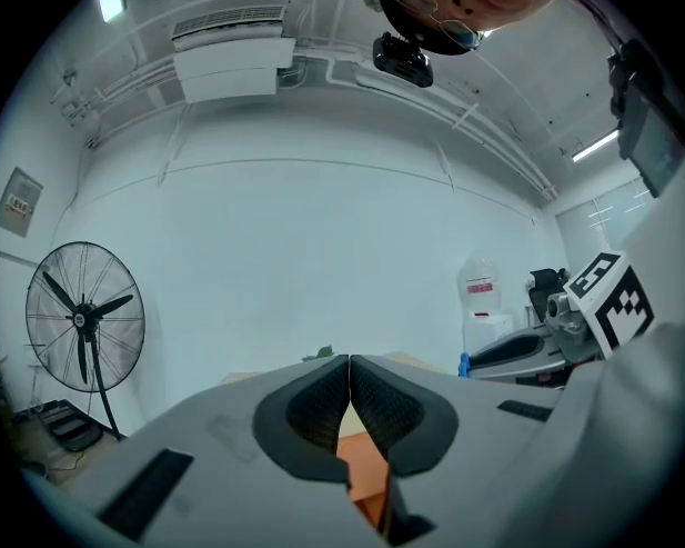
1. Which one's further back, the spot at pixel x=312, y=344 or the spot at pixel x=388, y=233? Reply in plain English.
Out of the spot at pixel x=312, y=344 and the spot at pixel x=388, y=233, the one further from the camera is the spot at pixel x=388, y=233.
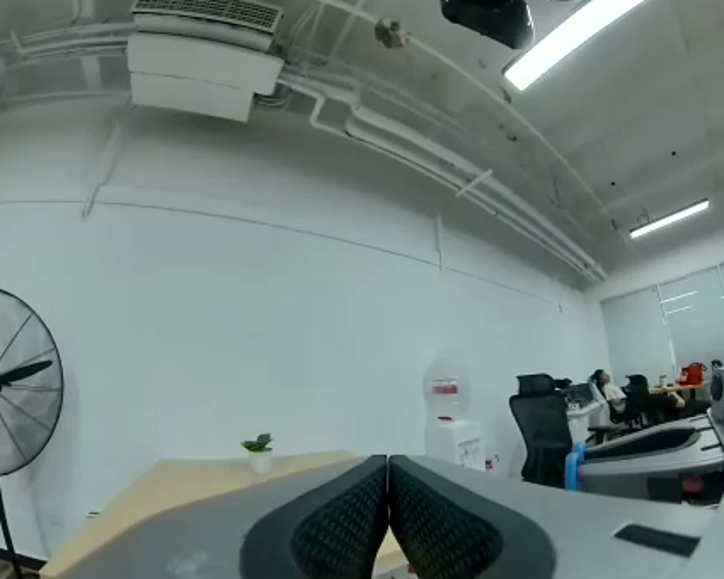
2. Which one's further back, the spot at pixel x=254, y=429 or the spot at pixel x=331, y=229? Reply in plain English.
Out of the spot at pixel x=254, y=429 and the spot at pixel x=331, y=229, the one further from the camera is the spot at pixel x=331, y=229.
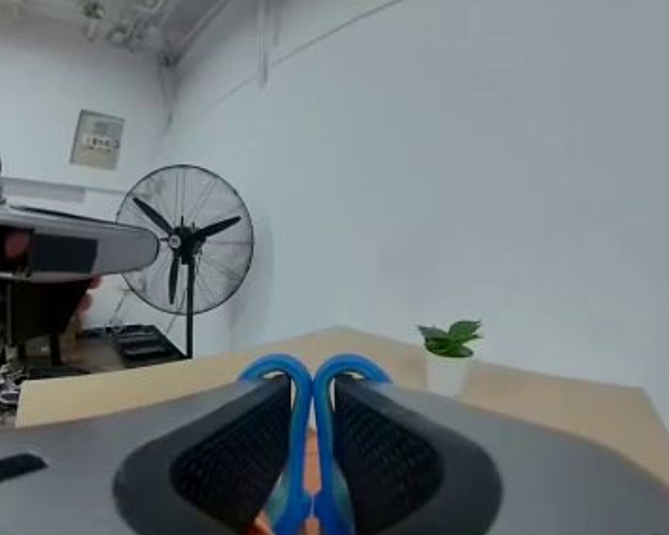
3. Which one's further back, the spot at pixel x=188, y=110 or the spot at pixel x=490, y=227? Reply in plain English.
Out of the spot at pixel x=188, y=110 and the spot at pixel x=490, y=227, the one further from the camera is the spot at pixel x=188, y=110.
